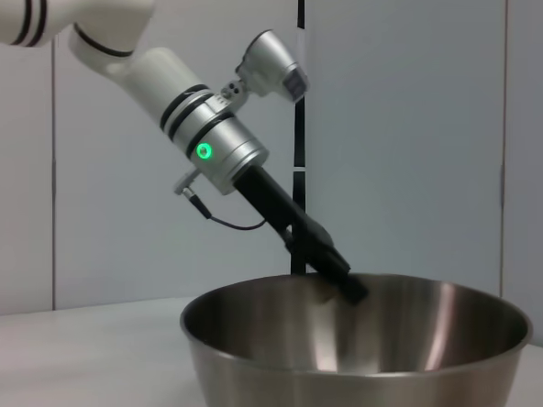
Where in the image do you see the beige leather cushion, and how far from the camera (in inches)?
No beige leather cushion in view, so I can't say.
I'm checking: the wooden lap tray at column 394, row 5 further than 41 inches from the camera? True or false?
I can't tell, because I don't see any wooden lap tray.
From where this photo was taken, how far away is the point at column 534, row 175? Tell me briefly.
Its depth is about 25.0 inches.
